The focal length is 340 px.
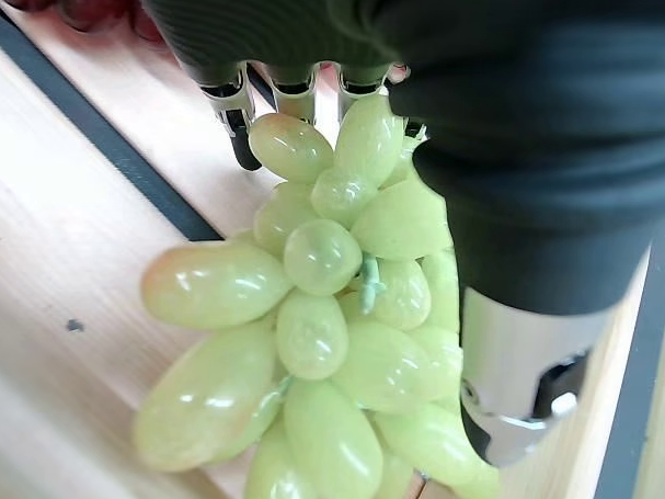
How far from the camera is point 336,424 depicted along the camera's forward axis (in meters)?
0.105

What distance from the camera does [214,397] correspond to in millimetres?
102

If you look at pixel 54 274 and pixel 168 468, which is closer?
pixel 168 468

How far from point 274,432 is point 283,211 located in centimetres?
7.7

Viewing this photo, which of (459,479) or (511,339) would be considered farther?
(459,479)

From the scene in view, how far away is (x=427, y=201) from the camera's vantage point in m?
0.110

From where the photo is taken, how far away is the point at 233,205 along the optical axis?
6.69 inches

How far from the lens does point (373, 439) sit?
0.108 metres

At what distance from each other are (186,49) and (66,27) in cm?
13.4

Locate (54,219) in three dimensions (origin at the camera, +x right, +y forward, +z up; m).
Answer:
(-0.119, 0.152, 0.012)

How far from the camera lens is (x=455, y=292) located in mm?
121

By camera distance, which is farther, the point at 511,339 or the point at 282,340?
the point at 282,340

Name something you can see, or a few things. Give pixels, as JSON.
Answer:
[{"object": "green grapes", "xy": [320, 321]}]

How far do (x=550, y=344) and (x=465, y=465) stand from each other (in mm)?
87

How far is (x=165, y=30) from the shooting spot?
8.7 centimetres

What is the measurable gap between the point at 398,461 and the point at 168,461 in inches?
3.24

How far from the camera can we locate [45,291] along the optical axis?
0.469 ft

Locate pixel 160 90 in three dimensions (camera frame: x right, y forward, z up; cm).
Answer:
(-8.6, 18.0, 7.9)
